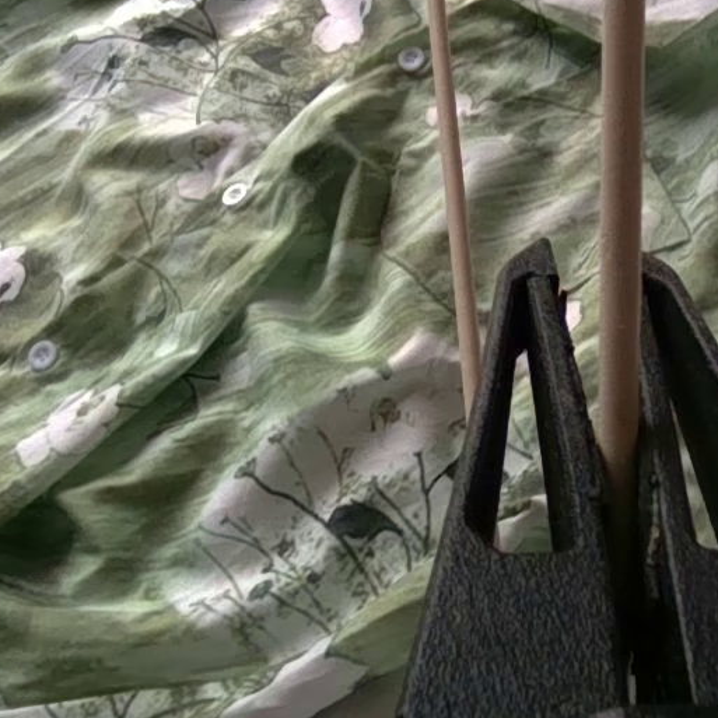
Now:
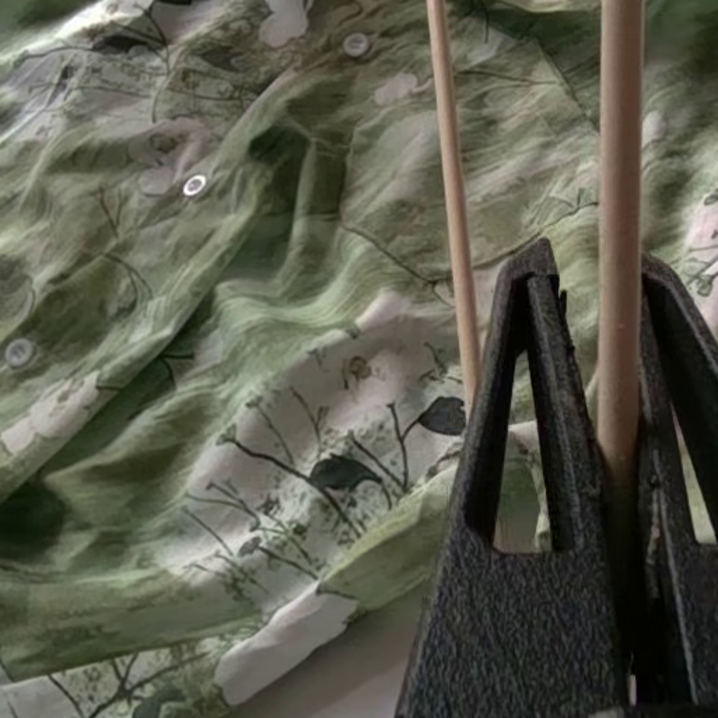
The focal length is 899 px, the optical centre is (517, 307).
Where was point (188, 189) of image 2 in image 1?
[227, 198]
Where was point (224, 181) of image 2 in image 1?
[265, 193]
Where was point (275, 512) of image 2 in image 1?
[289, 555]
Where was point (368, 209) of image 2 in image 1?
[411, 238]
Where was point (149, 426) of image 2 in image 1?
[167, 449]
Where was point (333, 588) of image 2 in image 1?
[343, 652]
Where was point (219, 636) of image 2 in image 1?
[222, 681]
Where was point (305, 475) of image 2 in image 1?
[324, 519]
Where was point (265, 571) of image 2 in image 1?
[274, 619]
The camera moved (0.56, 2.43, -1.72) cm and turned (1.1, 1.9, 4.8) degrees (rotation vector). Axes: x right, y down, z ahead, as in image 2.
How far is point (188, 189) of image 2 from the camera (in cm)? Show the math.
Match in image 1: (227, 198)
Lens distortion: small
With the camera's turn undone = (227, 198) rotated by (-1.1, -1.9, -4.8) degrees = (187, 240)
Parallax in y = 240 − 189 = 51 px
Pixels from centre = 240 − 307 = -67 px
Depth = (focal length × move down − pixels from centre × move ahead) ÷ parallax = (899 × 2.43 − (-67) × (-1.72)) ÷ 51 = (2184.57 − 115.24) ÷ 51 = 2069.33 ÷ 51 = 40.6 cm
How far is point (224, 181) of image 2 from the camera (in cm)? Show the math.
Match in image 1: (265, 193)
Lens distortion: small
With the camera's turn undone = (265, 193) rotated by (-1.1, -1.9, -4.8) degrees = (225, 232)
Parallax in y = 232 − 181 = 51 px
Pixels from centre = 232 − 307 = -75 px
Depth = (focal length × move down − pixels from centre × move ahead) ÷ parallax = (899 × 2.43 − (-75) × (-1.72)) ÷ 51 = (2184.57 − 129) ÷ 51 = 2055.57 ÷ 51 = 40.3 cm
